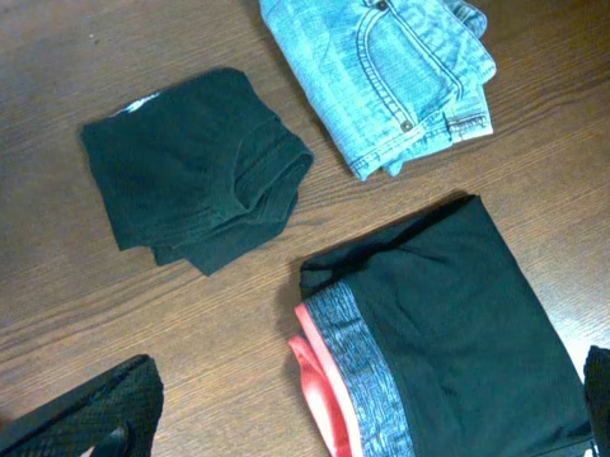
<question>In the picture, would the black cloth located at (451, 310) be moved right or left to get to the teal garment located at (200, 163)?</question>
<answer>Left</answer>
<question>Would the robot find the teal garment located at (200, 163) narrow enough for its fingers, which open to 8 cm? (yes/no)</question>
<answer>No</answer>
<question>Moving the blue garment located at (392, 64) horizontally to reach the teal garment located at (200, 163): right or left?</question>
<answer>Left</answer>
<question>For reaching the blue garment located at (392, 64), does the teal garment located at (200, 163) go up or down in the picture?</question>
<answer>Up</answer>
<question>To get to the blue garment located at (392, 64), does the black cloth located at (451, 310) need to travel up or down in the frame?</question>
<answer>Up</answer>
